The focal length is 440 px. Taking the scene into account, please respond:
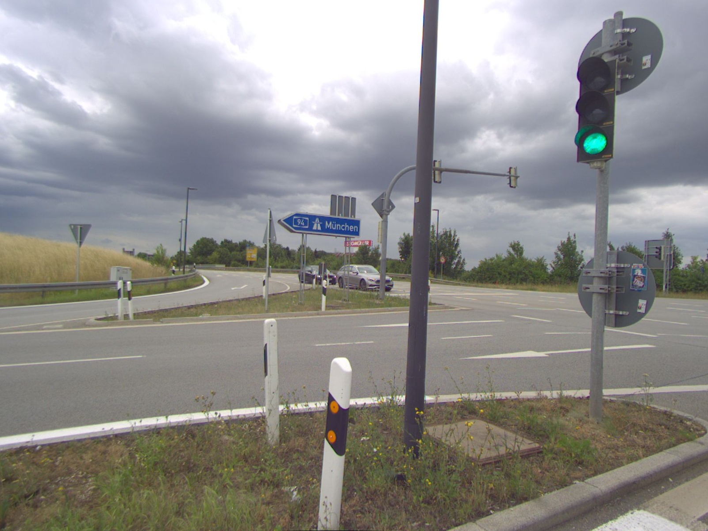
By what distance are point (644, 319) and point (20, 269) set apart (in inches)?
1034

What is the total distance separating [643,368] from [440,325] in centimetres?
481

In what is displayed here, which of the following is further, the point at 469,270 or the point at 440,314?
the point at 469,270

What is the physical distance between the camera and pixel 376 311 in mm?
13787

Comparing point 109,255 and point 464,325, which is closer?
point 464,325

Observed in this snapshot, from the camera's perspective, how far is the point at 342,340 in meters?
8.76

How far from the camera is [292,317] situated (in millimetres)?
12094

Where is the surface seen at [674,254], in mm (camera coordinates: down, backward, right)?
(-929, -39192, 27888)

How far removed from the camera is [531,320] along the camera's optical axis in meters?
12.5

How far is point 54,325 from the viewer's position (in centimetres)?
996

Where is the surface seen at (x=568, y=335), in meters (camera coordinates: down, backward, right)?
(1.50, -9.92, 4.79)

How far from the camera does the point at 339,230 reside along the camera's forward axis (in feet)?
58.7

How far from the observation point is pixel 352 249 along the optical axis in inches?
2631

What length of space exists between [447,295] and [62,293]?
16891 millimetres

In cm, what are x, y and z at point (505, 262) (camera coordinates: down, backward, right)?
(-26, -4318, 1477)

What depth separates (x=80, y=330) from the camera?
9.26 meters

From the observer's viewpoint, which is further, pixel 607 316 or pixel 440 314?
pixel 440 314

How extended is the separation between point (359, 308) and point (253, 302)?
410cm

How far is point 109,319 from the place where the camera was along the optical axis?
10.6 m

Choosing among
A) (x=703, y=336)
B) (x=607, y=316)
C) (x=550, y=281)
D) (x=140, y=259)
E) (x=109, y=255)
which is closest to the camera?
(x=607, y=316)

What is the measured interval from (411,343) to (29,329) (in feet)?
27.3

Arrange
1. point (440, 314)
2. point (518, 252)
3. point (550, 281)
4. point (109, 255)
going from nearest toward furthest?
point (440, 314)
point (109, 255)
point (550, 281)
point (518, 252)

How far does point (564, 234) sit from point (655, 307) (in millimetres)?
26674
